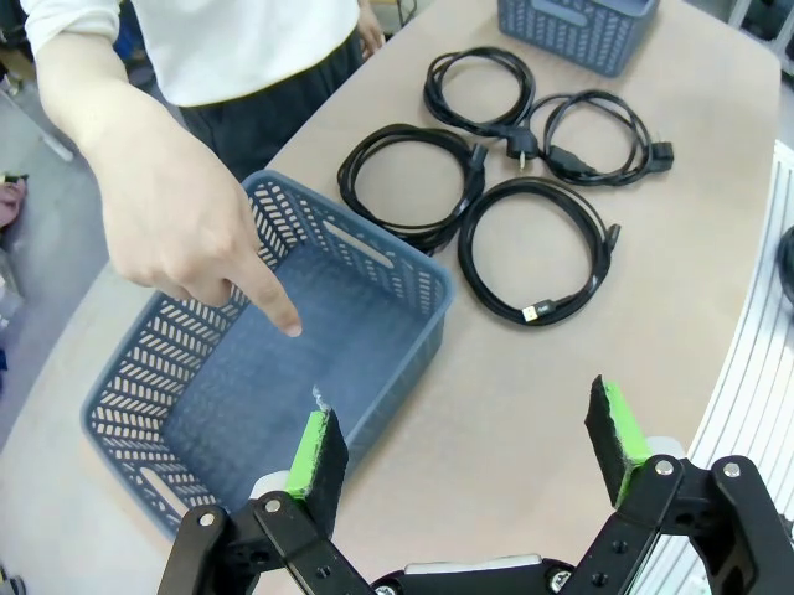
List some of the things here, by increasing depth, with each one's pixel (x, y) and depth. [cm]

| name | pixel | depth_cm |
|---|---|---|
| coiled black cable | [602, 241] | 44.8 |
| blue plastic basket | [197, 403] | 45.5 |
| coiled black cable | [646, 156] | 46.8 |
| coiled black cable | [429, 239] | 47.9 |
| blue plastic basket | [601, 36] | 48.2 |
| coiled black cable | [433, 98] | 52.2 |

